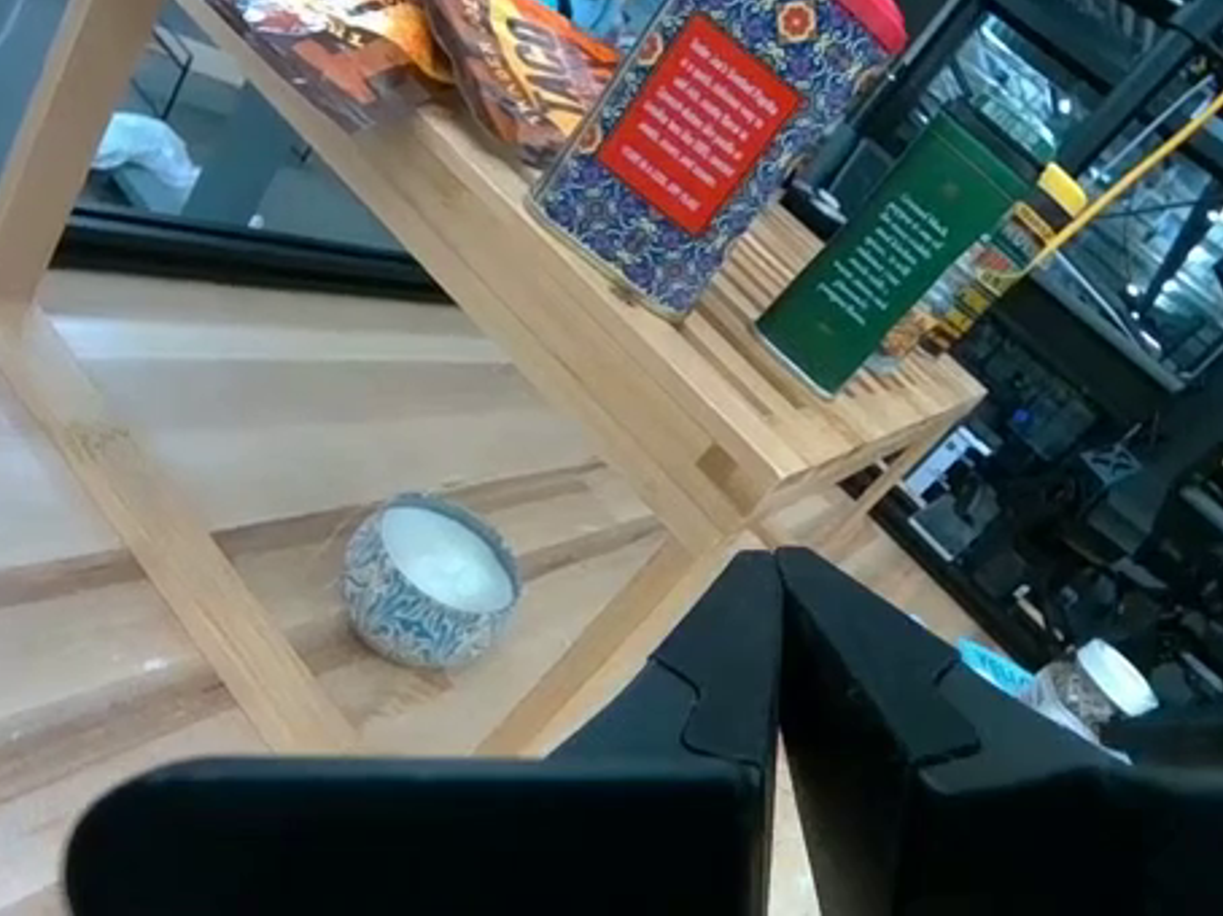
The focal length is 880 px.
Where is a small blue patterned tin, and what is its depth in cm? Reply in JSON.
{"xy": [750, 68], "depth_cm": 18.7}
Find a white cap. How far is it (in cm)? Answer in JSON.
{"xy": [1108, 669], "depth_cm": 46.6}
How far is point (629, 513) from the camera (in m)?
0.48
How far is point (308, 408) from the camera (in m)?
0.38
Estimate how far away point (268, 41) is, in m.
0.19
